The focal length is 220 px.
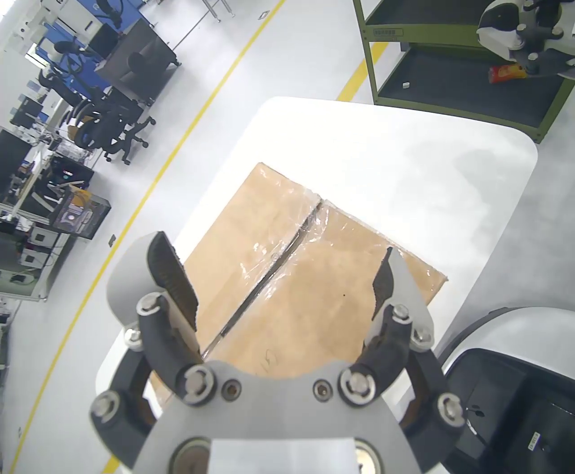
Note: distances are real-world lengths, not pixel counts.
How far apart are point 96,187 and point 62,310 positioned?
1691 millimetres

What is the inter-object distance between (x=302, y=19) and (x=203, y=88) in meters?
1.189

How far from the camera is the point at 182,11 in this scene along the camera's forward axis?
12.773ft

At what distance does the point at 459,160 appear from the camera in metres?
0.319

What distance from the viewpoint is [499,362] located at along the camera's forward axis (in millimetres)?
452

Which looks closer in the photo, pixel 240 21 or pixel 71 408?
pixel 71 408

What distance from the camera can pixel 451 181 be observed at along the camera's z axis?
12.48 inches

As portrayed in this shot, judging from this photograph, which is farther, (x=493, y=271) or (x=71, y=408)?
(x=71, y=408)

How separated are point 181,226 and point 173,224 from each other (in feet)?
0.376

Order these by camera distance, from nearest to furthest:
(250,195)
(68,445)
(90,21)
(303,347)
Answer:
(303,347) → (250,195) → (68,445) → (90,21)

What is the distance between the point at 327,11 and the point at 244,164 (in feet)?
6.947

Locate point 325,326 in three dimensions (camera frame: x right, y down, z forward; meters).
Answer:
(0.039, 0.073, 0.179)

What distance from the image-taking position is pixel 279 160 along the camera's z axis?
50.0 cm

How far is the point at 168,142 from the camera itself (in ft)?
7.405

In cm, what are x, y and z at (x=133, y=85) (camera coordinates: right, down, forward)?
(-191.6, -201.7, 266.0)

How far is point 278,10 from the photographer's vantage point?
2086mm

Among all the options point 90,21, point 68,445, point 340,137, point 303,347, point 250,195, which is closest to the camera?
point 303,347

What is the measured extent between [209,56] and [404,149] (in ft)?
10.355

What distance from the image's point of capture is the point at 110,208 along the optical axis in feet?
8.035

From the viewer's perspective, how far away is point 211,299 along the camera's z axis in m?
0.252

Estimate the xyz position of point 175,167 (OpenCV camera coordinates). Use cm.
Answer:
(-98.8, -68.3, 200.9)

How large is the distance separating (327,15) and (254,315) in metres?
2.449

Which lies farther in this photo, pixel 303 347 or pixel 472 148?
pixel 472 148
